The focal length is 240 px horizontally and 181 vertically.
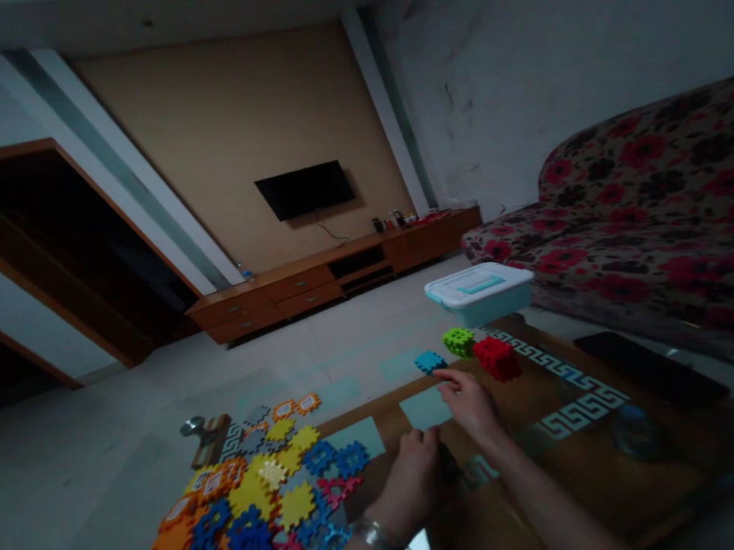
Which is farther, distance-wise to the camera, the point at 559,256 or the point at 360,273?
the point at 360,273

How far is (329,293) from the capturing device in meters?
2.009

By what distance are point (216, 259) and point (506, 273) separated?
83.58 inches

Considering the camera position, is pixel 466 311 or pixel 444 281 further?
pixel 444 281

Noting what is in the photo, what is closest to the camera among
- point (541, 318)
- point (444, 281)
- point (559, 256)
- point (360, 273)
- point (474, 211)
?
point (444, 281)

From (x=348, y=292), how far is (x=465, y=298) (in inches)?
61.32

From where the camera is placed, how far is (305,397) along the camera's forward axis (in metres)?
0.595

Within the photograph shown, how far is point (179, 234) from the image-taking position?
5.946 ft

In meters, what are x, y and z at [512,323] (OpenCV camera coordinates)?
(0.438, 0.192, 0.740)

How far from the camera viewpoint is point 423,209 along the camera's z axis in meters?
2.543

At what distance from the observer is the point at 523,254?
1080 mm

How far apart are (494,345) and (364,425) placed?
32.2 cm

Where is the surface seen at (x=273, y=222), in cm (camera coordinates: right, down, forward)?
(-78.8, -59.0, 201.2)

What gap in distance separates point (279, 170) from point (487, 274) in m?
1.900

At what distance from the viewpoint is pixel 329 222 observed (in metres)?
2.203

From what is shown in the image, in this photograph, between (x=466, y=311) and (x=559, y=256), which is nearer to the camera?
(x=466, y=311)

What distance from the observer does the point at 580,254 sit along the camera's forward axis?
89.9cm

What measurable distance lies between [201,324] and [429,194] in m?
2.551

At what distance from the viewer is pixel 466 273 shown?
74.2cm

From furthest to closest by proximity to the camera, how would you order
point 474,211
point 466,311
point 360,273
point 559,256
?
1. point 474,211
2. point 360,273
3. point 559,256
4. point 466,311

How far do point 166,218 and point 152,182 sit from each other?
320 mm

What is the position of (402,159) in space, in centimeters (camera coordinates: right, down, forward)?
(32.7, -143.5, 222.6)

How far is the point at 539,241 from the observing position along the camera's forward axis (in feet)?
3.662
